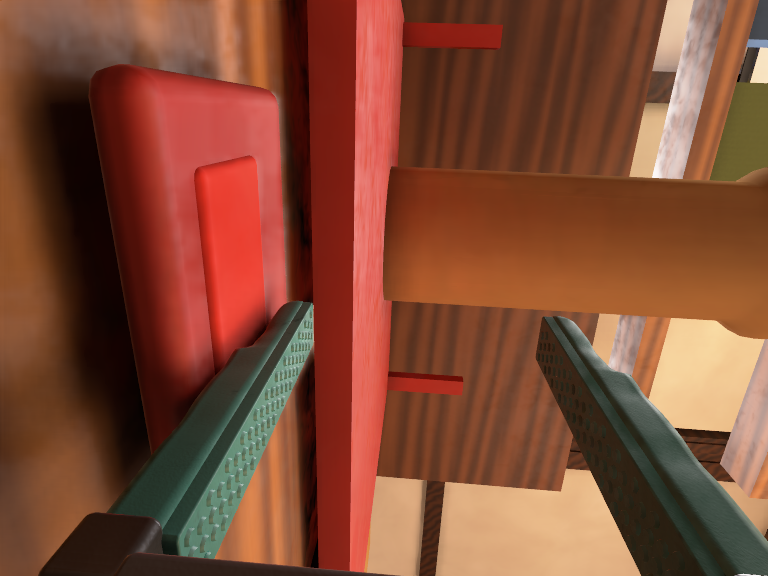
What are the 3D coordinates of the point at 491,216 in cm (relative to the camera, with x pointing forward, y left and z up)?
(53.4, -12.4, 8.3)

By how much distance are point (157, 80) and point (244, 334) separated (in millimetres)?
72

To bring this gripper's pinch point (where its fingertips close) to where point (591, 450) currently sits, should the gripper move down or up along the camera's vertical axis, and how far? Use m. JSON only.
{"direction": "down", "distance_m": 0.025}

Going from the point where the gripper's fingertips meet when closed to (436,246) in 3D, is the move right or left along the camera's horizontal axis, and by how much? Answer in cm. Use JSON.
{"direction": "right", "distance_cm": 4.7}

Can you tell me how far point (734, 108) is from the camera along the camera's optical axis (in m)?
0.864

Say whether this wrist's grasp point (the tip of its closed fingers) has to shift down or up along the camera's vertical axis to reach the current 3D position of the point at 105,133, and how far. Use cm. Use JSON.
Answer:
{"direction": "up", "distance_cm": 4.5}

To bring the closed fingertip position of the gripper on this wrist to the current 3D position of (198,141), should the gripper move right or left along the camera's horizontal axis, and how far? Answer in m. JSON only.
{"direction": "left", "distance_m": 0.057}

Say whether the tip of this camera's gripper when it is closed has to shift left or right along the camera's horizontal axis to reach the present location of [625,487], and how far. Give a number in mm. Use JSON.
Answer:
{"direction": "right", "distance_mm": 35}

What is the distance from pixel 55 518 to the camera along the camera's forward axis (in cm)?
10.3

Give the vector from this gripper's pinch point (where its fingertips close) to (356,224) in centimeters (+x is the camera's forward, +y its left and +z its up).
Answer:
(11.4, 3.1, 5.4)

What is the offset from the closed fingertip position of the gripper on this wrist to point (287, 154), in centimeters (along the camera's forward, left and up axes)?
(9.9, 7.0, 9.2)

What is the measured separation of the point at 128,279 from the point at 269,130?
0.078 metres

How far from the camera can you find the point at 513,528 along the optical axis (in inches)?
75.91

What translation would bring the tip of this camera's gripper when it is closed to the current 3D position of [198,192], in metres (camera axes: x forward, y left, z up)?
(-0.060, 0.057, 0.037)

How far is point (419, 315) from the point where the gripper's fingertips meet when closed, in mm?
874

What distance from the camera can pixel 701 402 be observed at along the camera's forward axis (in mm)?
1658

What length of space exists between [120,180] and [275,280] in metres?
0.085

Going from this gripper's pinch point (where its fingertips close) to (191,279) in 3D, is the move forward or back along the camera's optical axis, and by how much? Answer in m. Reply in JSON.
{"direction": "back", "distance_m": 0.060}

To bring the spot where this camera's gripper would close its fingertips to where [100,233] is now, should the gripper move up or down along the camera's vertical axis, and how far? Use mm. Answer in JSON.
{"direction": "up", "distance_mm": 28}

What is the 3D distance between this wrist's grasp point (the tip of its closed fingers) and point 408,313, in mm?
873
